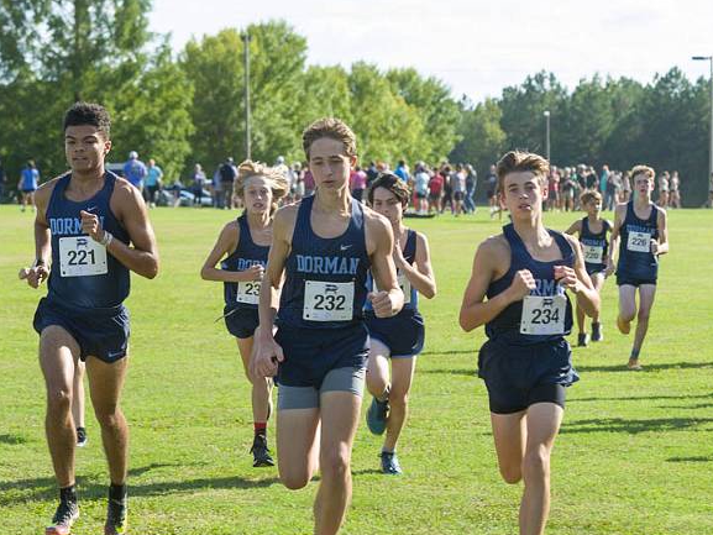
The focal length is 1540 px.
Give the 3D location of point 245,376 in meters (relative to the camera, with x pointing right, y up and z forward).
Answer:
(-1.06, -1.04, 14.73)

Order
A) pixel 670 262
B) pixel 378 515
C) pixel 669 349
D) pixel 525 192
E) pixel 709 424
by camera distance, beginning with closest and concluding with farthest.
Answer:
pixel 525 192, pixel 378 515, pixel 709 424, pixel 669 349, pixel 670 262

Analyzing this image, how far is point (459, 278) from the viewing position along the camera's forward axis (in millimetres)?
27193

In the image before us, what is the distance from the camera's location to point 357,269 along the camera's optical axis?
7298 mm

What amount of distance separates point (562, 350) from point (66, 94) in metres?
68.5

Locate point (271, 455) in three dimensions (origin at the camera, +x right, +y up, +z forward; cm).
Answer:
(-58, -127, 1039)

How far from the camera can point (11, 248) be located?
32298 mm

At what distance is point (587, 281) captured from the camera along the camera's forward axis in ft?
24.6

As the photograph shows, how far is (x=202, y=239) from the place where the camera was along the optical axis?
36511 millimetres

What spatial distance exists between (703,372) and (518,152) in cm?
846

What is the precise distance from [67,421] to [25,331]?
1058 centimetres

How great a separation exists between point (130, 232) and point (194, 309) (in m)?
13.2

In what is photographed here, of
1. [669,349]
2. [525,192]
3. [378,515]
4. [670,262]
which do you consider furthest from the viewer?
[670,262]

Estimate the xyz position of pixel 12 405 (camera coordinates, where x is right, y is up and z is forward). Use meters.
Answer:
(-2.85, -1.15, 12.63)

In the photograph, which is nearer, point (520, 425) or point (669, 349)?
point (520, 425)

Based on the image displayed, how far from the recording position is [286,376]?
23.8ft

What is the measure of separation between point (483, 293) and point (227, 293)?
394 centimetres

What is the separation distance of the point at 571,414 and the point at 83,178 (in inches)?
231

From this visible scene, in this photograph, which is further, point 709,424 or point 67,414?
point 709,424

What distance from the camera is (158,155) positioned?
253ft

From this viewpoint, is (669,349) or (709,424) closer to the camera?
(709,424)

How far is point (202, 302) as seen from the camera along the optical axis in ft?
73.1

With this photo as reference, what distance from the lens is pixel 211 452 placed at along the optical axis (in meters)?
10.7
